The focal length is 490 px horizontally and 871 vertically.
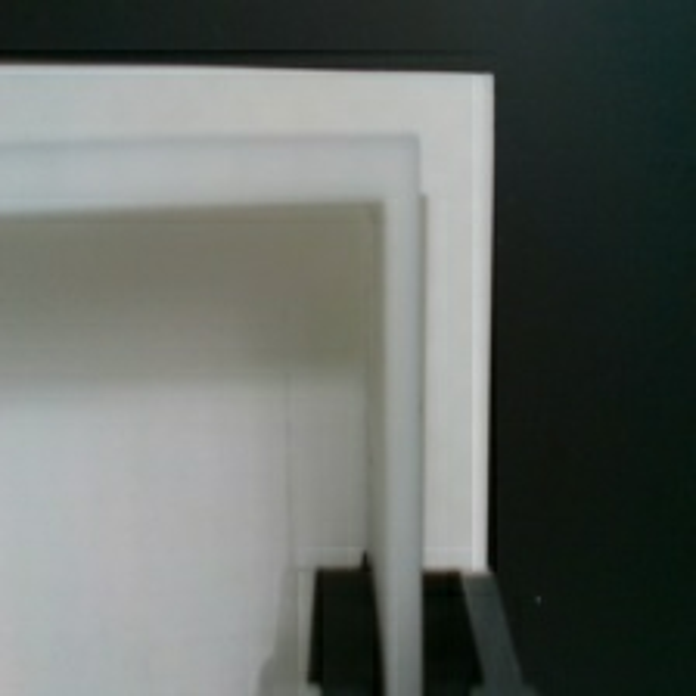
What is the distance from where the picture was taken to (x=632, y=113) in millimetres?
180

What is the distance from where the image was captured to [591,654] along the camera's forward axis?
19.3 centimetres

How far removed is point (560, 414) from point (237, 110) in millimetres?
131

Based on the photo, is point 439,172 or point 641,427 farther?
point 641,427

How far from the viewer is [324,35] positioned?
0.554 feet

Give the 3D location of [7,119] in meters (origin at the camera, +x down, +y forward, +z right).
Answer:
(-0.035, 0.135, -0.095)

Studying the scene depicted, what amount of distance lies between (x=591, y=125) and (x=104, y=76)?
162mm

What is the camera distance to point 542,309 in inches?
7.16

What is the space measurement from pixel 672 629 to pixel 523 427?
0.08 metres

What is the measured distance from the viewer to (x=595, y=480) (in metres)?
0.19

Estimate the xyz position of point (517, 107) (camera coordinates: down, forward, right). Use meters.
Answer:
(-0.047, 0.176, 0.059)

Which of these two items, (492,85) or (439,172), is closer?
(439,172)

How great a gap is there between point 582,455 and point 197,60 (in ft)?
0.53

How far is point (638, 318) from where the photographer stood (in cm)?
18.6

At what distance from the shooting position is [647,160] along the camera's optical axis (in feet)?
0.60

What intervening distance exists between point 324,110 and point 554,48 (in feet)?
0.29

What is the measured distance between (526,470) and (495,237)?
51 millimetres

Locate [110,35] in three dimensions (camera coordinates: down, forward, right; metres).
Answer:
(-0.057, 0.162, -0.080)

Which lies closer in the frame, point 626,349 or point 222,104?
point 222,104

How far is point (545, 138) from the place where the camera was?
0.584 ft

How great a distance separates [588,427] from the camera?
18.6 centimetres
